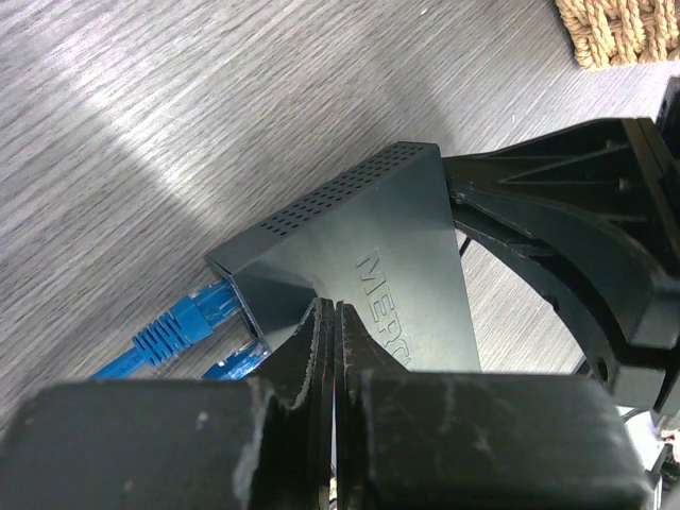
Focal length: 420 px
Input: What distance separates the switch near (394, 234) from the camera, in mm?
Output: The camera is 168 mm from the switch near (394, 234).
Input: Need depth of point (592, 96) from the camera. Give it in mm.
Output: Approximately 291 mm.
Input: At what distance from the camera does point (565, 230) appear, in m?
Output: It's 0.138 m away.
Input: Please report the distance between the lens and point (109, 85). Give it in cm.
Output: It's roughly 11.8 cm from the lens.
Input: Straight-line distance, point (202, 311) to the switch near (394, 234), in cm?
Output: Just about 7.9 cm.
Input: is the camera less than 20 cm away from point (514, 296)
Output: no
